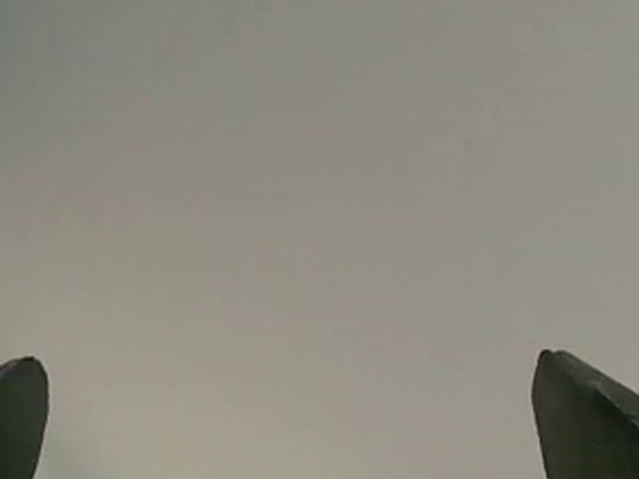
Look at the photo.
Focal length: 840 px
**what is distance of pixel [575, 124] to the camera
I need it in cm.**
Maybe 36.9 cm.

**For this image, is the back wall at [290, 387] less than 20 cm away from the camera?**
No

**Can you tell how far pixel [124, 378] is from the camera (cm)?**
Maybe 48.2 cm.

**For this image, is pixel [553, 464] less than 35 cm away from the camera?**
Yes

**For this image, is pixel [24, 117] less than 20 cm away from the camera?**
No

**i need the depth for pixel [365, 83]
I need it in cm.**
Looks like 37.0 cm.

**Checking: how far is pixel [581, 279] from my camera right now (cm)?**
Somewhere near 41.4 cm.

